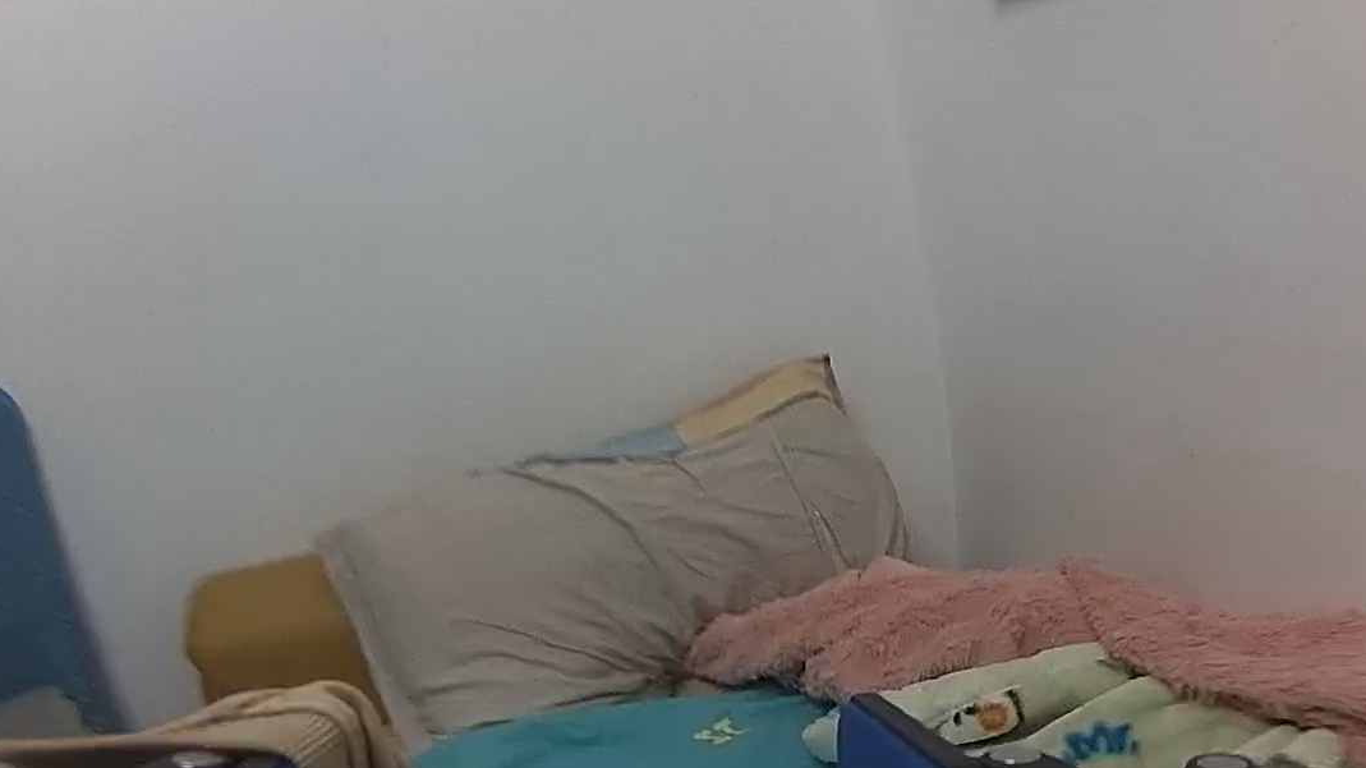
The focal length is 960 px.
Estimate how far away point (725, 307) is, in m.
1.222
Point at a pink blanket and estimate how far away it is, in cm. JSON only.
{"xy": [879, 635], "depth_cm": 88.4}
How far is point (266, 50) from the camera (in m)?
1.094
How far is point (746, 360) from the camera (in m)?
1.241
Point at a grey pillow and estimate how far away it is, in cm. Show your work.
Location: (538, 583)
Opposite edges: (357, 631), (897, 501)
Size in pixels = √((897 − 357)² + (631 − 501)²) = 555 px
True size ≈ 70.1 cm
Depth = focal length × true size / size in pixels = 960 × 70.1 / 555 = 121.3 cm
